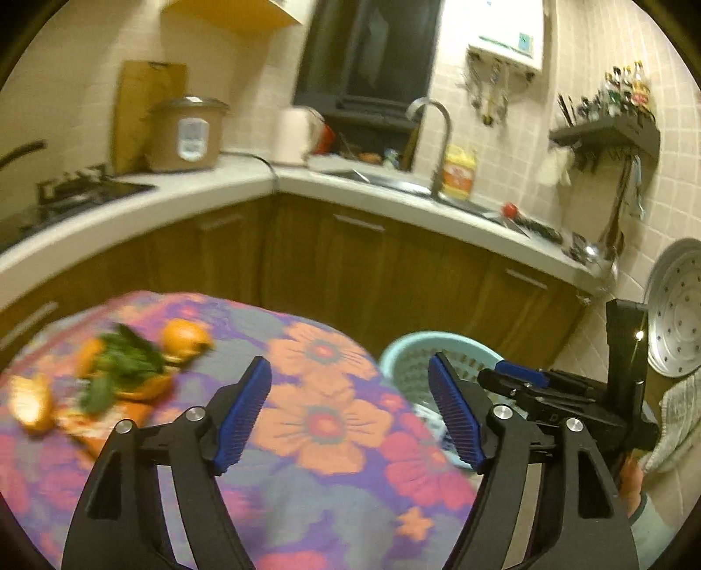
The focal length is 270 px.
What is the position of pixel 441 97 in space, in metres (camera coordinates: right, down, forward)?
(0.409, -0.867, 0.937)

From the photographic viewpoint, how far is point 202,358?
0.252 m

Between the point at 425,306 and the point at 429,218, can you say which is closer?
the point at 429,218

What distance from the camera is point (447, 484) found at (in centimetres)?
18.0

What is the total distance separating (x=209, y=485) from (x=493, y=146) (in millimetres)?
1327

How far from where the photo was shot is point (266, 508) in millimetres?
144

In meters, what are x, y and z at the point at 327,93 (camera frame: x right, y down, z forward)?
(-0.124, -1.041, 1.143)

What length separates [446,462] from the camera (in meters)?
0.201

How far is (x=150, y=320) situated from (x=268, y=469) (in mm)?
239

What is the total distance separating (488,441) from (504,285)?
0.729 meters

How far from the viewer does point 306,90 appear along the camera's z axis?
115.8 cm

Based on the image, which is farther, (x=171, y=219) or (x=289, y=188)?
(x=289, y=188)

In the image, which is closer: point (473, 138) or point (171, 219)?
point (171, 219)

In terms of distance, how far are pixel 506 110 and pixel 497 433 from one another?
4.238 feet

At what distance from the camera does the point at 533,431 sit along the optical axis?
61mm

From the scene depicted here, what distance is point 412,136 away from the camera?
42.25 inches

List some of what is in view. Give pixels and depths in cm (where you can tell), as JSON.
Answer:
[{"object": "round metal tray", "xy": [677, 307]}, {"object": "white L-shaped counter", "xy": [210, 193], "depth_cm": 50.1}, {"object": "flowered cloth", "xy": [324, 417], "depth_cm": 22.9}, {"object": "rice cooker", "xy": [186, 134], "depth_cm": 56.5}]

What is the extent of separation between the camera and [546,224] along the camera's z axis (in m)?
0.882
